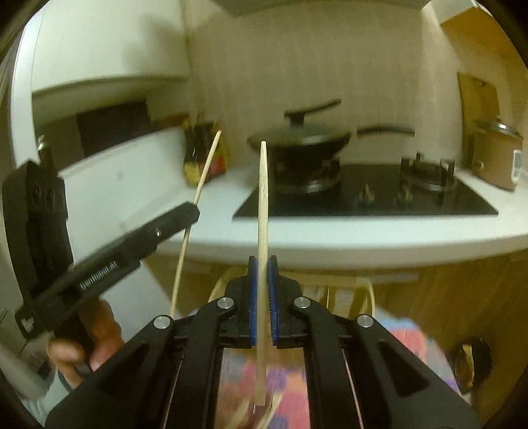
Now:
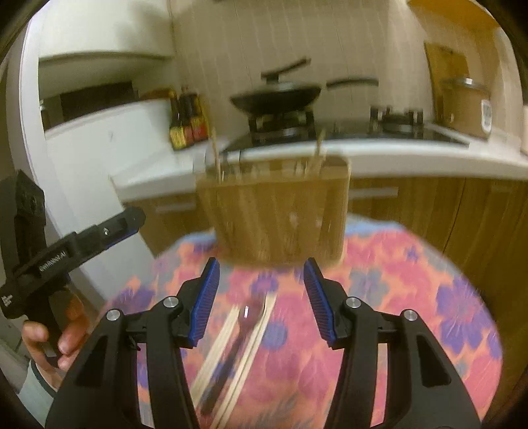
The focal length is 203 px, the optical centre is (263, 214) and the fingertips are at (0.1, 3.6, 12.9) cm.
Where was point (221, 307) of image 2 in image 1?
[234, 395]
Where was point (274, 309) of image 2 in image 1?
[280, 404]
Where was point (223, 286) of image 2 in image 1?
[236, 377]
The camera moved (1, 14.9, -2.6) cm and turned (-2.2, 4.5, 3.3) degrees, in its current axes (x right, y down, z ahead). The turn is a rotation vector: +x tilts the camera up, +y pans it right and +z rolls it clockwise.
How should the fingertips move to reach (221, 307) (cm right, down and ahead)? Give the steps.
In image 1: (234, 395)
Lens distortion: too large to triangulate
Estimated depth ≈ 24.9 cm
Right of the camera ≈ -5.6 cm
Down from the camera ≈ 12.4 cm
Offset = (right, down, depth) − fingertips = (-5.6, 12.4, 24.9) − (0.1, 3.6, 12.9) = (-5.7, 8.8, 12.0) cm
Between the fingers? no
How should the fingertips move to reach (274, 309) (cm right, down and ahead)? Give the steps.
In image 1: (280, 404)
Lens distortion: too large to triangulate
Estimated depth ≈ 23.5 cm
Right of the camera ≈ 1.4 cm
Down from the camera ≈ 11.8 cm
Offset = (right, down, depth) − fingertips = (1.4, 11.8, 23.5) − (0.1, 3.6, 12.9) = (1.3, 8.2, 10.6) cm
Between the fingers? no
